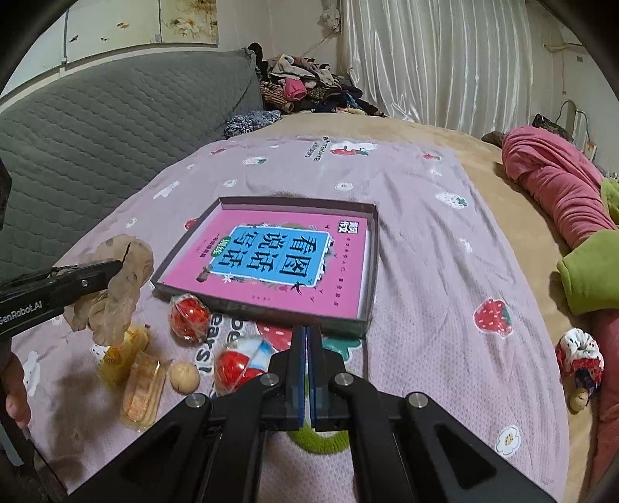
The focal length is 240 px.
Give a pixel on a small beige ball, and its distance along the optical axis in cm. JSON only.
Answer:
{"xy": [185, 375], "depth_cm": 20.0}

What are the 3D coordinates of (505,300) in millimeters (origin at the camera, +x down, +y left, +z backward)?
(42, -276, -245)

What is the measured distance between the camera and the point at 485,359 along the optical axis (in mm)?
195

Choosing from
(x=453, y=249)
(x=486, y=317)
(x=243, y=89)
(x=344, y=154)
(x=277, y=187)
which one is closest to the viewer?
(x=486, y=317)

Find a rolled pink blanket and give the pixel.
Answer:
[553, 182]

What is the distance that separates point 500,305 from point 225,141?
41.00 inches

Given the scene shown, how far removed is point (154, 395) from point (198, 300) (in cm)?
12.3

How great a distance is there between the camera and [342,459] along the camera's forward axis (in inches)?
5.95

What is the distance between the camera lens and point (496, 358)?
0.192 metres

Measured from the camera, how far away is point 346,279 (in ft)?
1.006

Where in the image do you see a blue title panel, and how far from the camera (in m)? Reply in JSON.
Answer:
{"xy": [271, 259], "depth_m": 0.343}

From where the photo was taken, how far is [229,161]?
25.51 inches

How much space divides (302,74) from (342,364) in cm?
203.0

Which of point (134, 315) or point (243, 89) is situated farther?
point (243, 89)

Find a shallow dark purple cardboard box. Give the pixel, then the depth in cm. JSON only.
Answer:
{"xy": [364, 321], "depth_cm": 23.1}

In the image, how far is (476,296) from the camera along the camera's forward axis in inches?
10.21

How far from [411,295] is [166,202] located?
579mm

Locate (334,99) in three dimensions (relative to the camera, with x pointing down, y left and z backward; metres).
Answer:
(-1.320, -0.204, -1.477)

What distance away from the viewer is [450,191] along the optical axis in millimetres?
456

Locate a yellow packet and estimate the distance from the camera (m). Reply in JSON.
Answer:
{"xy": [124, 352], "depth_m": 0.208}

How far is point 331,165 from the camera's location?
55.4 centimetres
